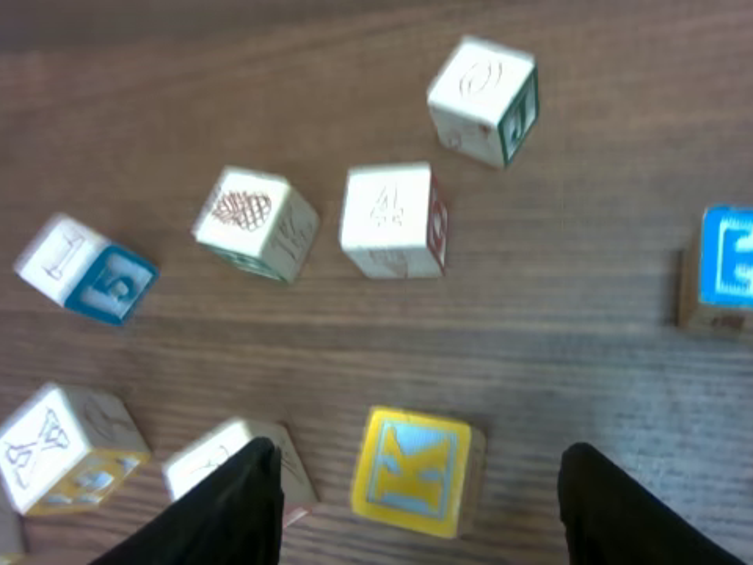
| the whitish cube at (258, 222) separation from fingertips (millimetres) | 123 |
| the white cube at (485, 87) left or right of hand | right |
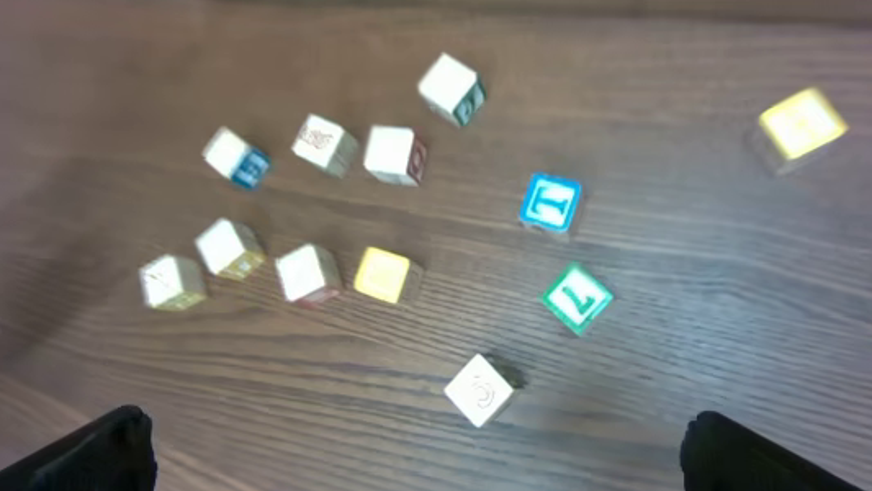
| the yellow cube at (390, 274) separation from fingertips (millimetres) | 240 |
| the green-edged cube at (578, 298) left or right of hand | right |
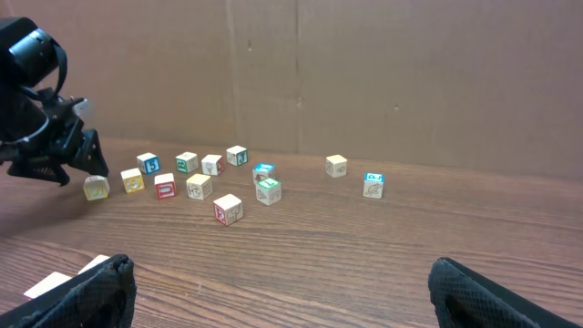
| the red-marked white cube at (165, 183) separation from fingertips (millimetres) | 440 |
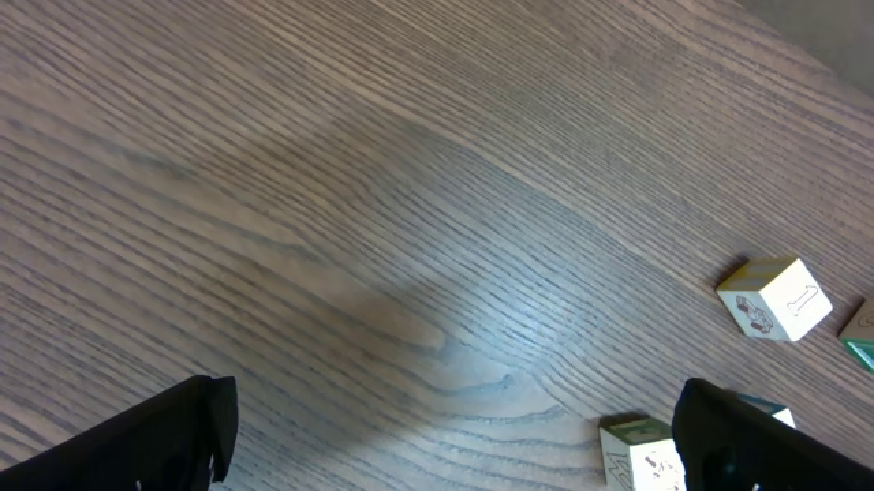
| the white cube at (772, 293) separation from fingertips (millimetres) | 199 |
